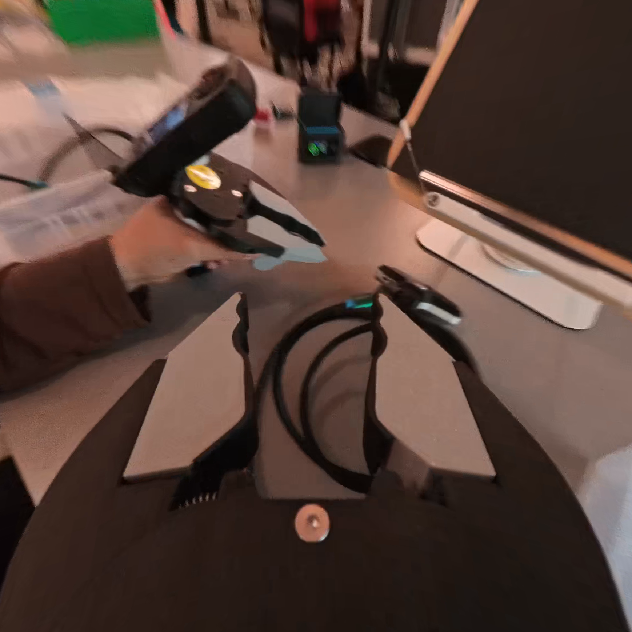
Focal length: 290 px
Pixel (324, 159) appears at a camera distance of 51 cm.
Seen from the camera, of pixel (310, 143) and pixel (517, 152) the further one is pixel (310, 143).
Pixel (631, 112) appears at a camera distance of 23 cm.
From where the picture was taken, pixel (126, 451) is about 6 cm away.
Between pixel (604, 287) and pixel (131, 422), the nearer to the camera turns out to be pixel (131, 422).
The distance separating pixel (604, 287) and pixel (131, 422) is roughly 33 cm.
